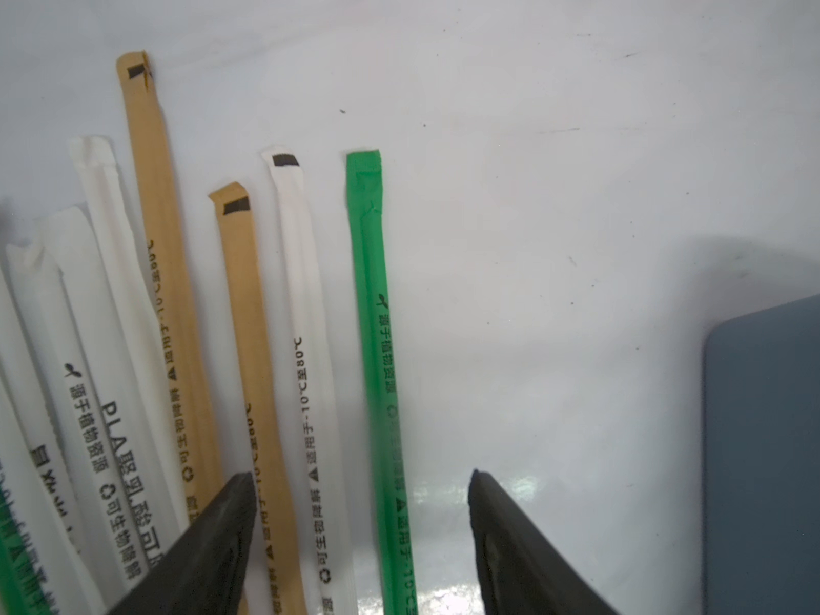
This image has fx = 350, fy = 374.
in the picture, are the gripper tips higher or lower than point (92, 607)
higher

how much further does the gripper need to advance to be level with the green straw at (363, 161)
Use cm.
around 8.5cm

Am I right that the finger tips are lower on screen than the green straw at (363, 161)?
yes

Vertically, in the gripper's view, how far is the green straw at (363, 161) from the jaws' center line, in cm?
up 7.2cm

